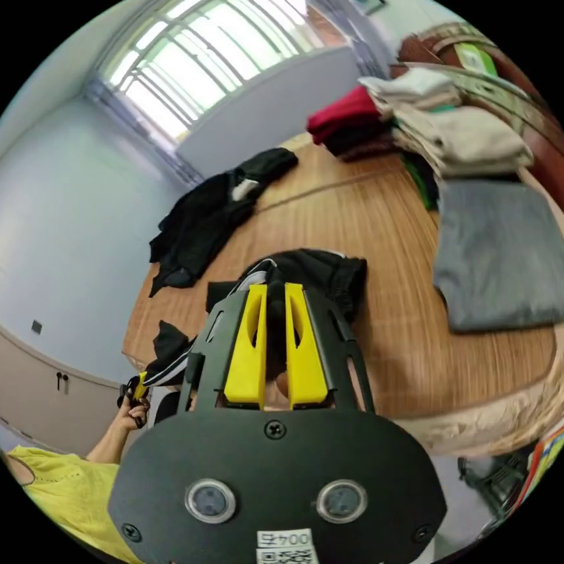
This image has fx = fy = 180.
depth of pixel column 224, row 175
731 mm
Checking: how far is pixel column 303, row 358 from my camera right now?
71 mm
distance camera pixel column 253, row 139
1450 mm
